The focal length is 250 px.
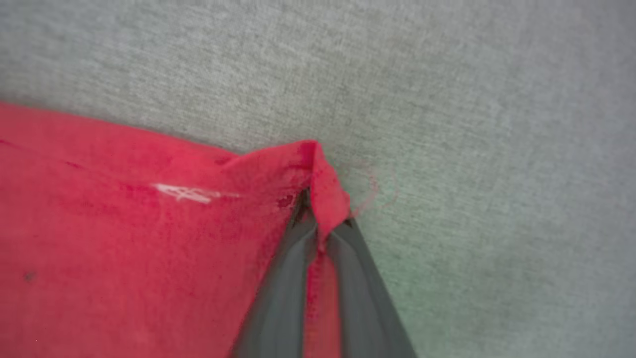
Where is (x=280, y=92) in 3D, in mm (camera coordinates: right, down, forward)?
(-12, -29, 85)

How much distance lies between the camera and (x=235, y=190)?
8.4 centimetres

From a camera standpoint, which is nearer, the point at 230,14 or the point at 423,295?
the point at 230,14

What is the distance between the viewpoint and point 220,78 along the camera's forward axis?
0.270 feet

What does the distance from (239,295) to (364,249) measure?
52 millimetres

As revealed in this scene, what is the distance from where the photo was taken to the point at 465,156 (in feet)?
0.318

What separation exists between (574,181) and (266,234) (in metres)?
0.138

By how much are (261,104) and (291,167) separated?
2.4cm

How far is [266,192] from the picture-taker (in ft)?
0.280

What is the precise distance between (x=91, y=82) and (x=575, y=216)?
0.664 ft

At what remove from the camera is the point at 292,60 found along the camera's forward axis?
0.278 ft

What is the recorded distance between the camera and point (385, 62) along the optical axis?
8.9 centimetres

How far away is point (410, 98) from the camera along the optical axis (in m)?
0.092

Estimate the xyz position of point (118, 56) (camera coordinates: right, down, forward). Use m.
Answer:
(-0.065, -0.039, 0.078)

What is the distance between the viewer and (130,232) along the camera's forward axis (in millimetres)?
82

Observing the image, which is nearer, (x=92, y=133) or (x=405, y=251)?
(x=92, y=133)

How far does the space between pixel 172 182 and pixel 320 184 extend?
0.049 metres

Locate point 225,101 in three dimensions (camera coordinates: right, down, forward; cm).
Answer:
(-3.1, -2.6, 8.3)

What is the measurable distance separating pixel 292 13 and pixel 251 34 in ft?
0.054

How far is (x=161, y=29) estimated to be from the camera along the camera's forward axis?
7.9 centimetres
